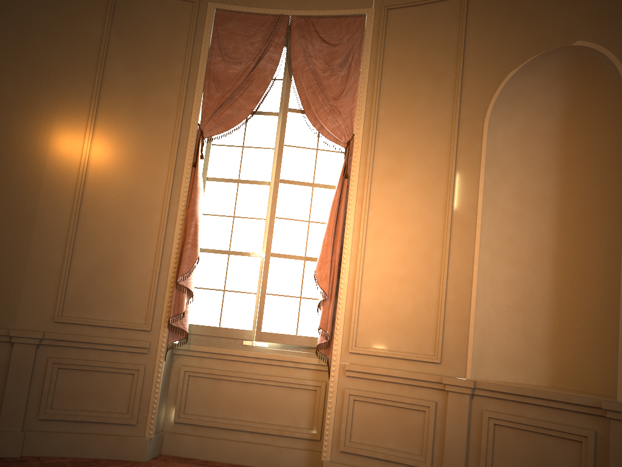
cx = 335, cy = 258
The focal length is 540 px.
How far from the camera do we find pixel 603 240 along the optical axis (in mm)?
3588

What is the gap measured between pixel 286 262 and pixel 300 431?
135cm

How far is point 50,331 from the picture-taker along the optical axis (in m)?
4.03

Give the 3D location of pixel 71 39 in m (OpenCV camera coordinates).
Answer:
(-2.09, -1.74, 4.27)

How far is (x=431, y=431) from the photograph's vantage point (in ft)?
12.0

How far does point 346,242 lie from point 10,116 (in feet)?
8.85

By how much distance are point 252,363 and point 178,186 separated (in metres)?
1.56

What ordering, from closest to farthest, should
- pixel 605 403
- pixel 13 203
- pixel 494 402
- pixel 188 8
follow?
1. pixel 605 403
2. pixel 494 402
3. pixel 13 203
4. pixel 188 8

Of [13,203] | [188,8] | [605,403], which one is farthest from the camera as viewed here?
[188,8]

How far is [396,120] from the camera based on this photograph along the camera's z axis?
4202mm

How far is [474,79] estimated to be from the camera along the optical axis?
3.96 m

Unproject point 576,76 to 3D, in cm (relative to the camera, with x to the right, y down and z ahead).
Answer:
(169, -127, 377)

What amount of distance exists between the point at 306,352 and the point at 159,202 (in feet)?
5.54

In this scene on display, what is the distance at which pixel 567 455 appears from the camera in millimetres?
3143

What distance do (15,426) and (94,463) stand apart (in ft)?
2.04

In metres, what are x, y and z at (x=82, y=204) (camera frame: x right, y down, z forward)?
(-1.97, -0.42, 4.19)

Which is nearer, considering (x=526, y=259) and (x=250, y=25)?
(x=526, y=259)

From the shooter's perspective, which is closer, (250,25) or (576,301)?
(576,301)

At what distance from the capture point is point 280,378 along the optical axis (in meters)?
4.32

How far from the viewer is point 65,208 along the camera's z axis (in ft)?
13.6

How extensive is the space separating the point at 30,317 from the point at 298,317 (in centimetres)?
200

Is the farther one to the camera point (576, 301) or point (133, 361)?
point (133, 361)

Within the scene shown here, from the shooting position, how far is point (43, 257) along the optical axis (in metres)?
4.06
